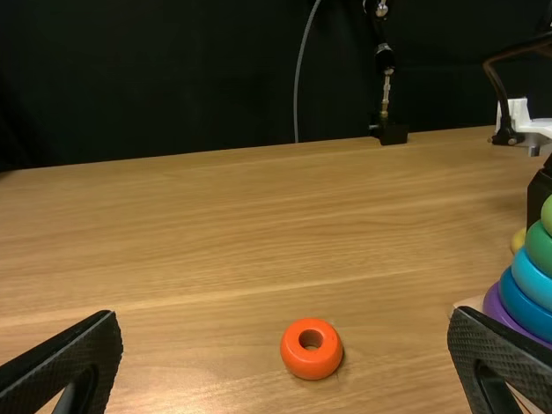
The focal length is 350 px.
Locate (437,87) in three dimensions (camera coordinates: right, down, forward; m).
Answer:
(0.349, -0.258, 0.736)

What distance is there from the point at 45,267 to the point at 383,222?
36.5cm

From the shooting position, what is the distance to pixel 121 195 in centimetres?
48.5

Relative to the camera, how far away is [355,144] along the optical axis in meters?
0.60

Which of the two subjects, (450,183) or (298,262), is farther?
(450,183)

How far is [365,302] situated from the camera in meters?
0.29

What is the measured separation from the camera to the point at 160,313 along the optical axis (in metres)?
0.29

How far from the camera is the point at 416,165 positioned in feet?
1.69

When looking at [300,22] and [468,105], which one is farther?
[468,105]

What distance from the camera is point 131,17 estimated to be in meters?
0.58

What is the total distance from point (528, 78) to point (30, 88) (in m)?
1.00

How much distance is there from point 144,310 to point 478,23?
790 millimetres

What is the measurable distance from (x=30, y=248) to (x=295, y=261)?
0.30 metres

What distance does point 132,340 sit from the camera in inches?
10.65

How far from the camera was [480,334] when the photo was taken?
0.228 feet

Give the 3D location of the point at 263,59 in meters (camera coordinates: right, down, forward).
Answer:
(-0.023, -0.276, 0.641)

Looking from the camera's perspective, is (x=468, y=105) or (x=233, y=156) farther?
(x=468, y=105)
